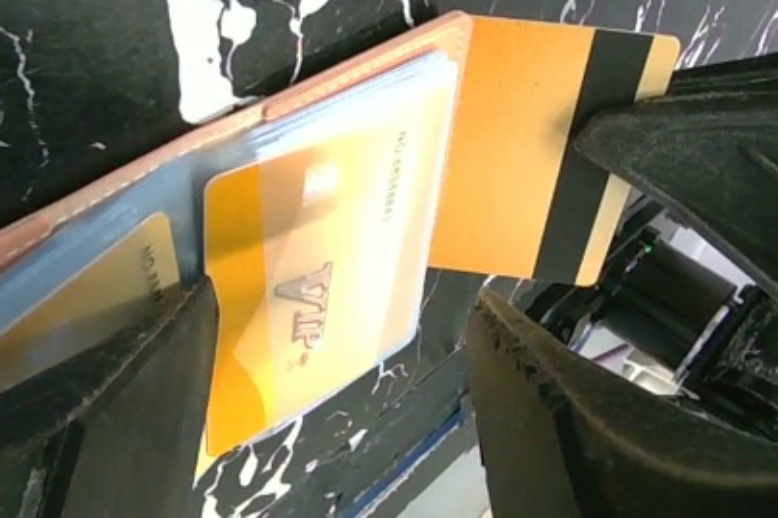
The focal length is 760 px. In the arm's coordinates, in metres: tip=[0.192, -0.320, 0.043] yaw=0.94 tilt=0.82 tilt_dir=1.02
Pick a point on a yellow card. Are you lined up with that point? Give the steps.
Yellow card: at (131, 280)
Going straight down, the gripper lands at: (283, 257)
Offset right in the picture: about -0.032 m
Offset up in the picture: about 0.018 m (measured in the arm's xy plane; from this camera angle, the point appears below the landing spot)
Picture right, in the arm's axes = (cos(yaw), sin(yaw)) = (cos(0.94), sin(0.94)) = (0.590, 0.808)
Picture up, in the arm's axes = (-sin(yaw), cos(yaw)) = (-0.808, 0.590)
Move = offset right * picture right + offset up * picture up = -0.032 * (0.590, 0.808) + 0.018 * (-0.808, 0.590) = (-0.033, -0.015) m
Goal = tip + move = (0.192, -0.320) + (-0.033, -0.015) = (0.159, -0.335) m
Distance to move = sqrt((-0.033)^2 + (-0.015)^2) = 0.036 m
Lined up (within 0.02 m)? 0.036 >= 0.02, so no
